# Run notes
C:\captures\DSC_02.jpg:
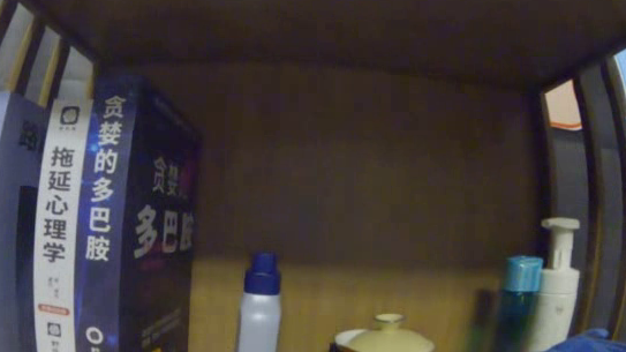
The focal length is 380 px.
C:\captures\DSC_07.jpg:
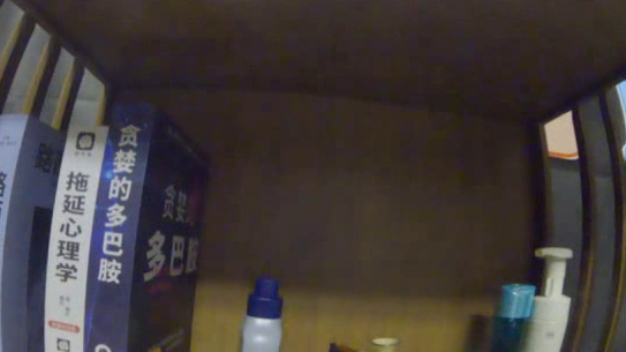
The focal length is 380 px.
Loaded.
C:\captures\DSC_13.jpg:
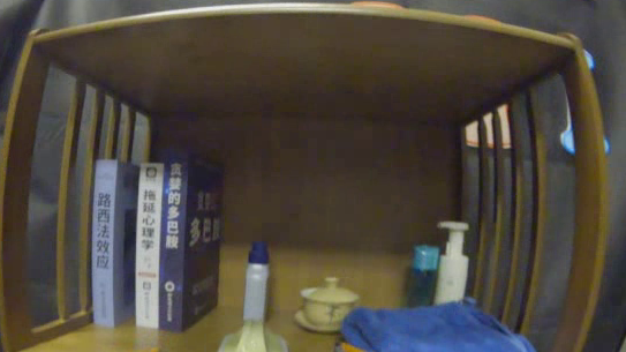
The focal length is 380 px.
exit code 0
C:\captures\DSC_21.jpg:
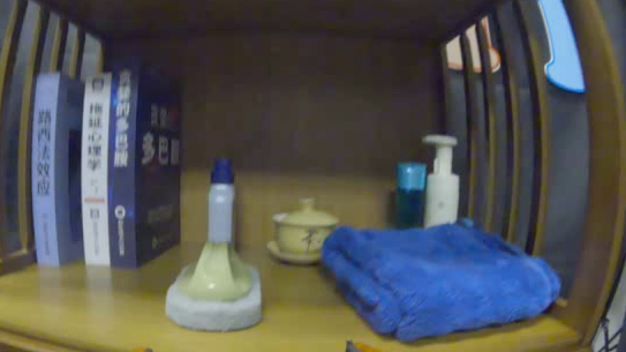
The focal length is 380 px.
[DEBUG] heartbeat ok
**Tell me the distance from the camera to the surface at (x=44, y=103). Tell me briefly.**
About 13.3 in.

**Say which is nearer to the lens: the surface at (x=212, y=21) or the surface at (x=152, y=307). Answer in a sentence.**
I'd say the surface at (x=152, y=307).

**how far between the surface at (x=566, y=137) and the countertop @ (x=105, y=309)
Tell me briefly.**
approx 31.5 in

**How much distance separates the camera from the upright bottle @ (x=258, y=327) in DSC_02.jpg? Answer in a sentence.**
It's about 9.8 in away.

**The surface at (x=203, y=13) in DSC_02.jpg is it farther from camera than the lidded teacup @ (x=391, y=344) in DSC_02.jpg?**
yes

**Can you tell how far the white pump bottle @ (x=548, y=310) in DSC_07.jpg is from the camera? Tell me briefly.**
Maybe 11.5 in.

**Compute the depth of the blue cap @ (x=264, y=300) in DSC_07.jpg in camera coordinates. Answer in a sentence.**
The depth is 10.8 in.

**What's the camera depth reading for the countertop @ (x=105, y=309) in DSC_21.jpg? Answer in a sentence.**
It's 9.9 in away.

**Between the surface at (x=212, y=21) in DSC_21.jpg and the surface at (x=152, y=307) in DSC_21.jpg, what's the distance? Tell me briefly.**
Around 17.1 in, point to point.

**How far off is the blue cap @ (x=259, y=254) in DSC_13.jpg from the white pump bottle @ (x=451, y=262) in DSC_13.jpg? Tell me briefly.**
About 10.8 in apart.

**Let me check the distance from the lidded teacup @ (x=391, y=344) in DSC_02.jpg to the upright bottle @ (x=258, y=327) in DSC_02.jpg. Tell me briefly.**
Straight line: 4.0 in.

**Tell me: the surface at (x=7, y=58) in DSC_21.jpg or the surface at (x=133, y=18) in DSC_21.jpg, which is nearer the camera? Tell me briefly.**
The surface at (x=7, y=58) in DSC_21.jpg, I think.

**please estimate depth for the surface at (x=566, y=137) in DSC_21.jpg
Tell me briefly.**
Roughly 24.5 in from the viewpoint.

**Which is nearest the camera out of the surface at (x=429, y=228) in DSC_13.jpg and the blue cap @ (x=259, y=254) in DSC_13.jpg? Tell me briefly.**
the blue cap @ (x=259, y=254) in DSC_13.jpg

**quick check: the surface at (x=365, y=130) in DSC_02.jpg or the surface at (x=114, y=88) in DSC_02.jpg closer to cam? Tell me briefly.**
The surface at (x=114, y=88) in DSC_02.jpg, it seems.

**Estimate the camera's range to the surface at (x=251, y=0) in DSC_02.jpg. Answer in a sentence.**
I'd say 11.3 in.

